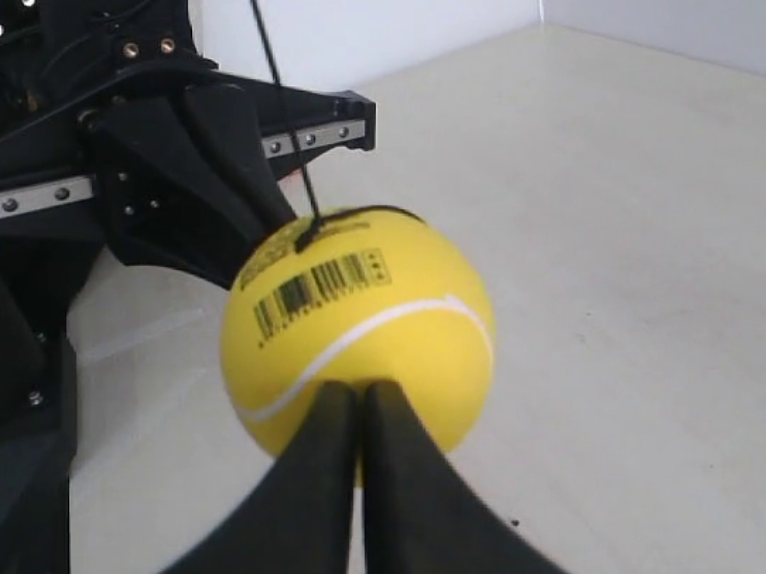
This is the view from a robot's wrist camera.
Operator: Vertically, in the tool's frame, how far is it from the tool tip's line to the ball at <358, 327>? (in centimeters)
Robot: up 1.9
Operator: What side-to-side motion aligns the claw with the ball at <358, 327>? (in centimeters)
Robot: left 0.1
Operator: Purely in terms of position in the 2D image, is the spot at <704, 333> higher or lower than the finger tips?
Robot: higher
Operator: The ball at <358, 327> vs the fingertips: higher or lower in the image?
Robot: higher
